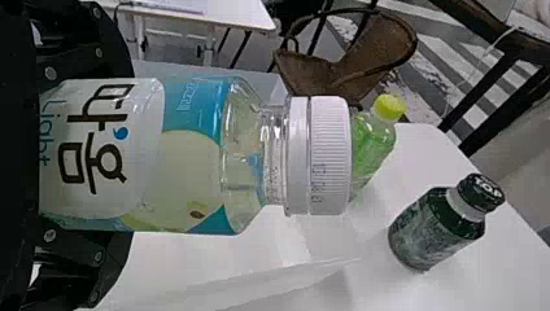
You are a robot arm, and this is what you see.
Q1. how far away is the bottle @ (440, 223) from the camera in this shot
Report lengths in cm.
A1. 28.5 centimeters

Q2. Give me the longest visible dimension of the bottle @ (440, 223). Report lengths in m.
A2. 0.133 meters

